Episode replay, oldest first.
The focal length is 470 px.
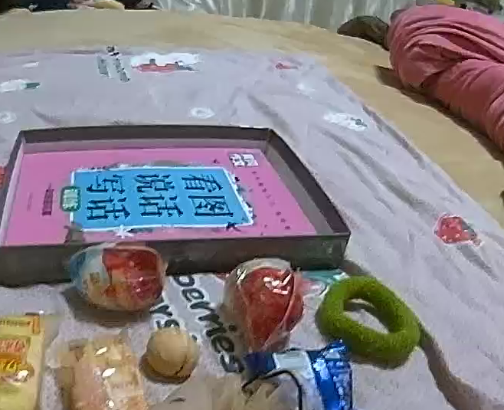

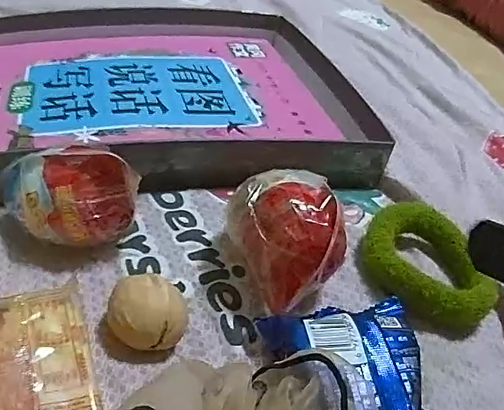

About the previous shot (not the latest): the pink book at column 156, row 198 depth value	46.5 cm
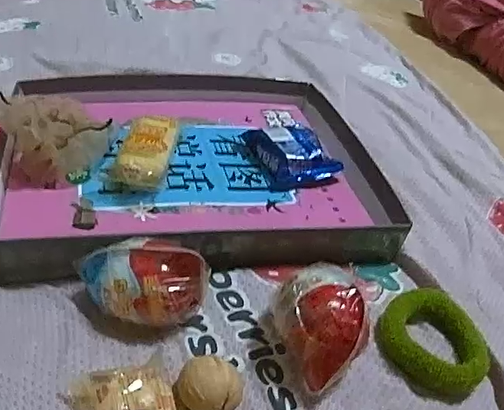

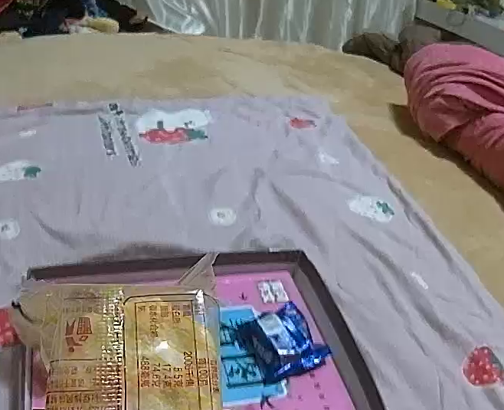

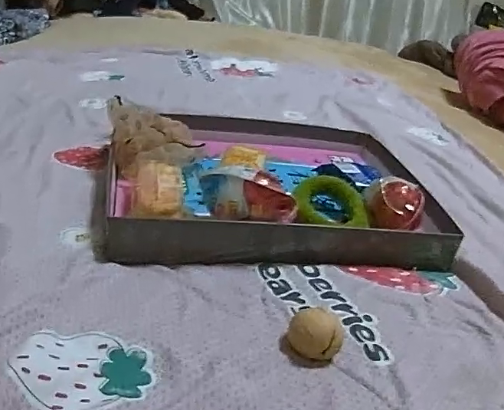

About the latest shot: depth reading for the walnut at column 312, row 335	25.9 cm
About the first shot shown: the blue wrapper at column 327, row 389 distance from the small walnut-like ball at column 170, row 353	9.7 cm
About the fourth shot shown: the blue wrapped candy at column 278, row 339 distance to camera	42.8 cm
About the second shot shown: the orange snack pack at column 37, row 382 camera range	13.7 cm
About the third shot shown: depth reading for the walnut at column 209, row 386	21.5 cm
